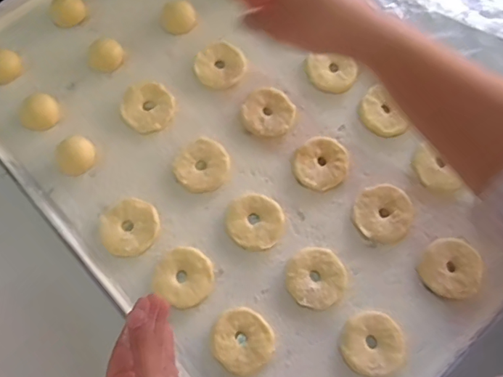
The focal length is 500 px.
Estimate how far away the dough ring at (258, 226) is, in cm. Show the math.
Edges: (224, 222), (285, 222)
Physical span ≈ 6.2 cm
Span in the image = 285 − 224 = 61 px
Distance = focal length × physical span ÷ span in the image = 500 × 6.2 ÷ 61 = 50.8 cm
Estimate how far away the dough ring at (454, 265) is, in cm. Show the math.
Edges: (416, 269), (484, 269)
Physical span ≈ 6.6 cm
Span in the image = 484 − 416 = 68 px
Distance = focal length × physical span ÷ span in the image = 500 × 6.6 ÷ 68 = 48.5 cm
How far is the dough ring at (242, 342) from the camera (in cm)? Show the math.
Edges: (242, 307), (242, 376)
Physical span ≈ 6.6 cm
Span in the image = 376 − 307 = 69 px
Distance = focal length × physical span ÷ span in the image = 500 × 6.6 ÷ 69 = 47.8 cm
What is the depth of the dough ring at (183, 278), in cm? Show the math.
Edges: (152, 278), (215, 278)
Physical span ≈ 6.2 cm
Span in the image = 215 − 152 = 63 px
Distance = focal length × physical span ÷ span in the image = 500 × 6.2 ÷ 63 = 49.2 cm
